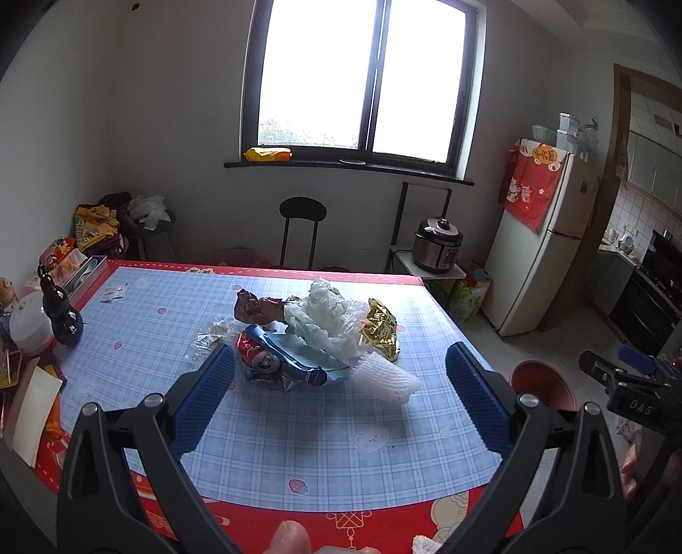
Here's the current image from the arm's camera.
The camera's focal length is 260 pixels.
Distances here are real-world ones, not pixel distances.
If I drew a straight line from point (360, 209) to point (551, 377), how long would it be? ~1.32 m.
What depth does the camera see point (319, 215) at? ~1.30 m.
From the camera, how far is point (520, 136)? ~1.39 m.
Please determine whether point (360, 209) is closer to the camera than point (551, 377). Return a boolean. False
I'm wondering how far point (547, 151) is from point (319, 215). ~1.46 m.
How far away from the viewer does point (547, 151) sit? ~1.10 m.
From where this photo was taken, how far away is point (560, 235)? ~1.19 m.
